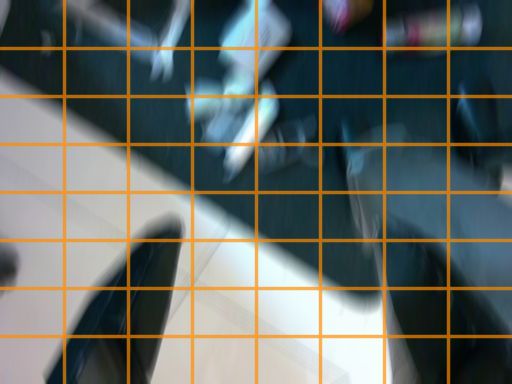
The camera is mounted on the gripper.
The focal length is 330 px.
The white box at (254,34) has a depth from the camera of 20.1 inches.
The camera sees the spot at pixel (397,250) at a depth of 3.9 inches.
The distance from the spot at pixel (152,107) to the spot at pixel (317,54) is 12.6 inches.
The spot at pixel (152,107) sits 24.4 inches from the camera.
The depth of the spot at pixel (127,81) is 24.1 inches.
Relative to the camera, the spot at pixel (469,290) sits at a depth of 3.0 inches.
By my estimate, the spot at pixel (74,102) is 25.1 inches from the camera.
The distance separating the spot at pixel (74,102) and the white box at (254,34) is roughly 15.3 inches.
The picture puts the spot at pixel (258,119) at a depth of 22.7 inches.
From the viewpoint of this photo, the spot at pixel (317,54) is 22.2 inches away.
